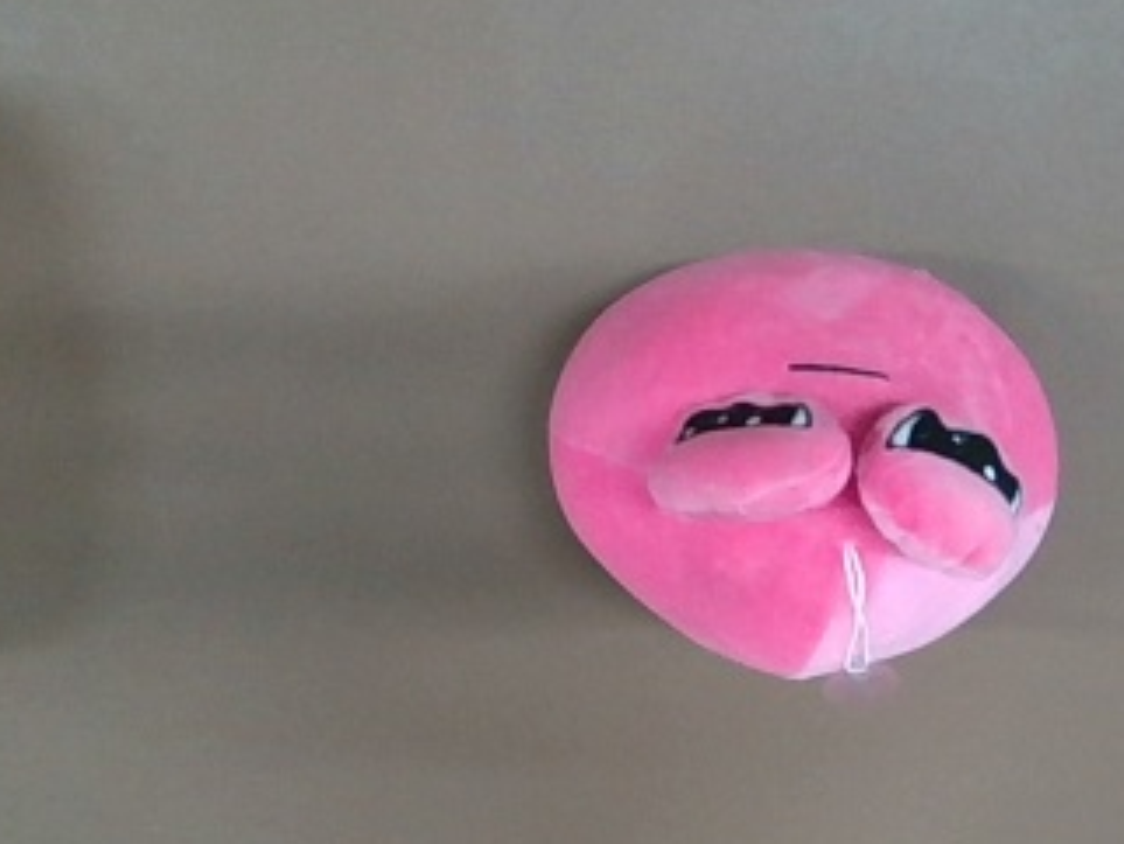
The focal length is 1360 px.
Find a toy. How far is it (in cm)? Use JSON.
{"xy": [803, 450], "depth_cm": 40.0}
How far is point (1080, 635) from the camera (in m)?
0.600
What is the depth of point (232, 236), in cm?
57.1
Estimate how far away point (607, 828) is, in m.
0.638
